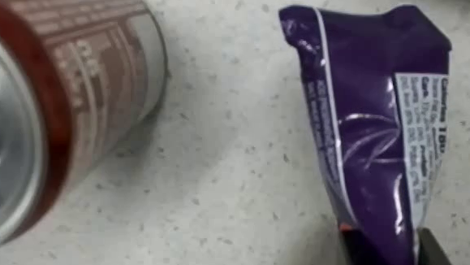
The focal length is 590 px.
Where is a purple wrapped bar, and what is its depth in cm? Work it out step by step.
Pixel: (376, 123)
Edges: (323, 171), (446, 137)
Size in the image = √((446 - 323)² + (171 - 137)²) = 128 px
Actual size ≈ 3.2 cm
Distance = focal length · actual size / size in the image = 590 · 3.2 / 128 = 14.8 cm
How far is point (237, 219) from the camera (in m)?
0.223
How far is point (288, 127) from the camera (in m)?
0.209
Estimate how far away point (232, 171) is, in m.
0.216
